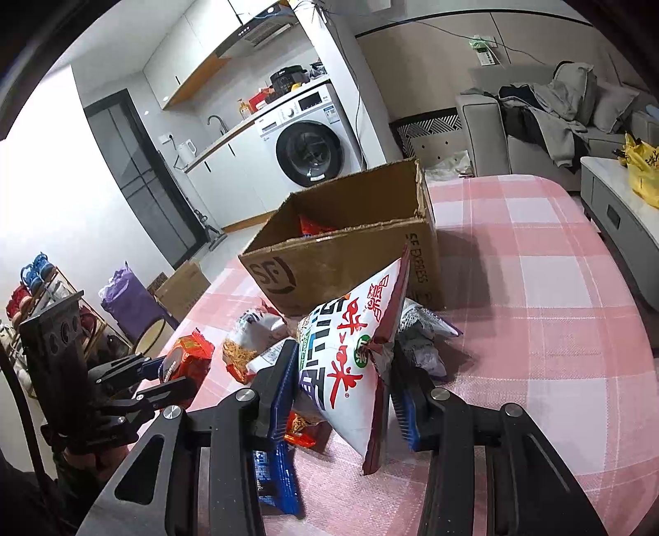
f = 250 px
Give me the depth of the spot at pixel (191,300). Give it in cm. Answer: 154.7 cm.
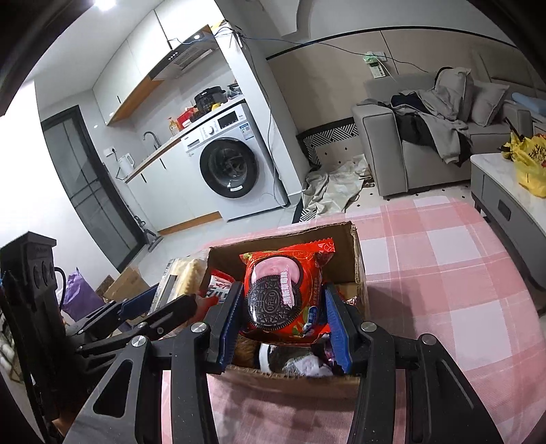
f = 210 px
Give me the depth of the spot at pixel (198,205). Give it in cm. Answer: 237.9 cm.
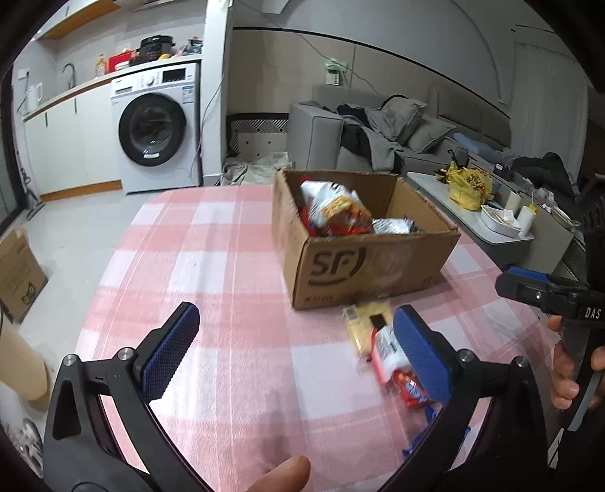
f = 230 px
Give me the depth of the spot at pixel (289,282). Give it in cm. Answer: 33.5 cm.
